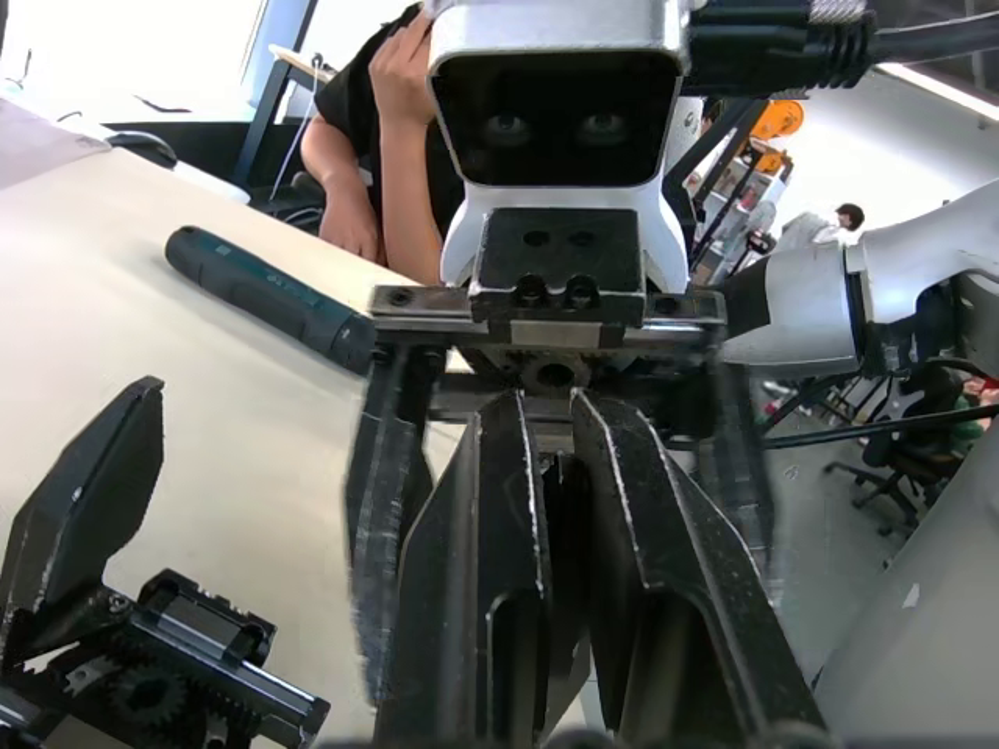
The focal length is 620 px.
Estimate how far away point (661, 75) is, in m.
0.10
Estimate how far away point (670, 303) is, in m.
0.13
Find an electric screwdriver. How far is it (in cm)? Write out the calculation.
Location: (267, 289)
Opposite edges: (260, 319), (285, 272)
Size in pixels = sqrt((285 - 260)**2 + (319 - 272)**2) = 53 px
Real size ~ 3.8 cm
Distance = focal length * real size / size in pixels = 620 * 3.8 / 53 = 44.5 cm
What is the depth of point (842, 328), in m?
0.28
